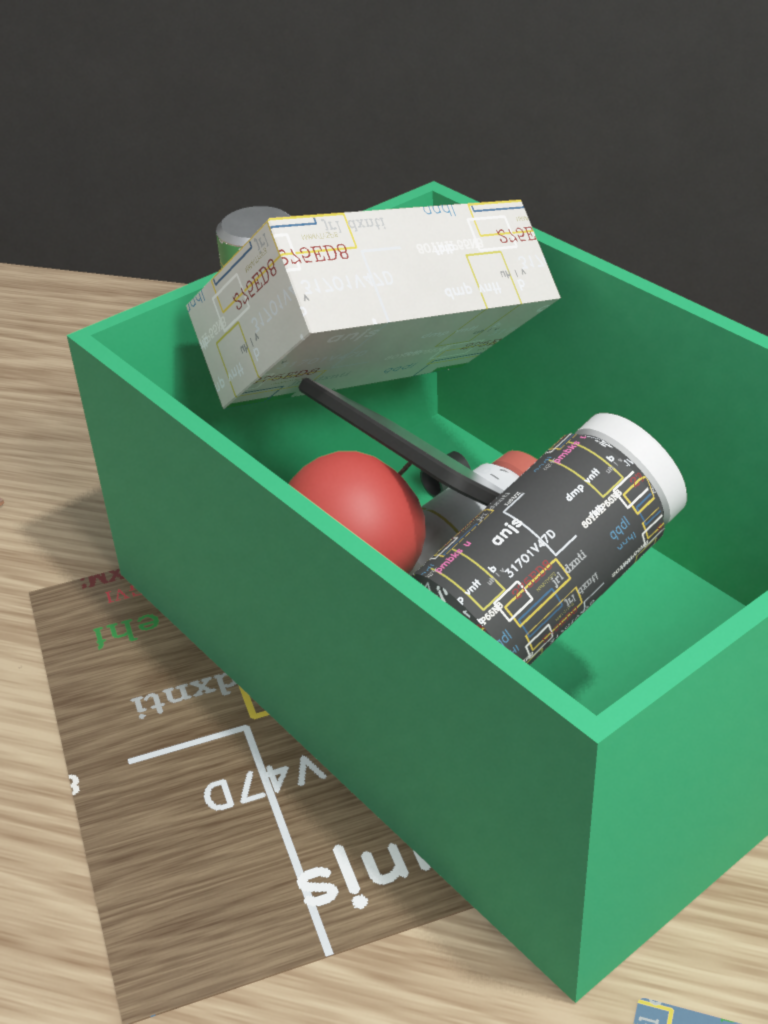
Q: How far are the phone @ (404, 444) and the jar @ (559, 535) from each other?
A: 9.7 cm
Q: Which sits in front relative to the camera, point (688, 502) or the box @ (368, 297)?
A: the box @ (368, 297)
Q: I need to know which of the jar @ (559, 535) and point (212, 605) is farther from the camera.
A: point (212, 605)
